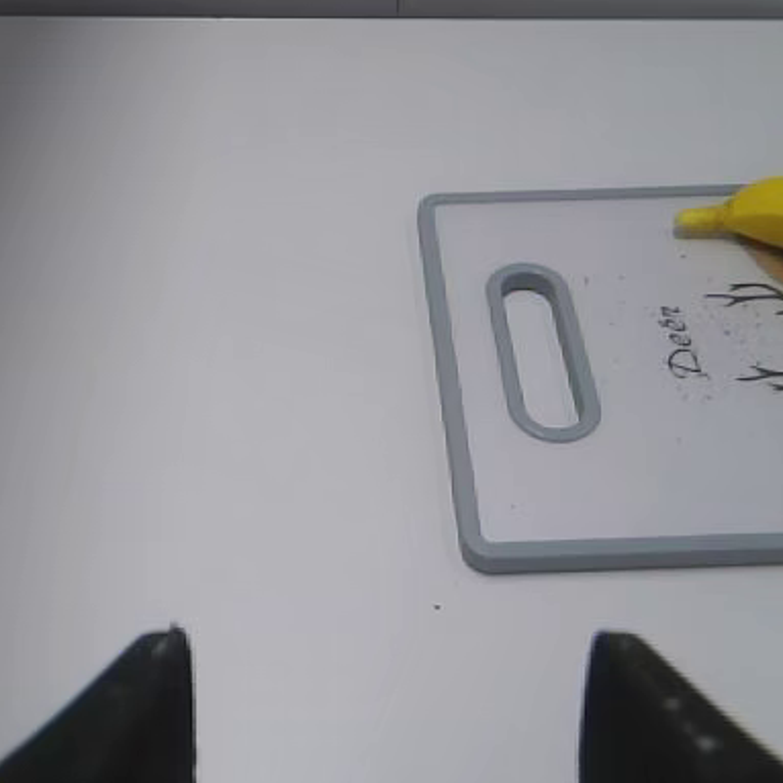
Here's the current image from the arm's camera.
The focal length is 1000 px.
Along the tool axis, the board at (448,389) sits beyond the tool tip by 32 centimetres.
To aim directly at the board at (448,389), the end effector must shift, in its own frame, down.
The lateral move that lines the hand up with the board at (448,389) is 3 centimetres right.
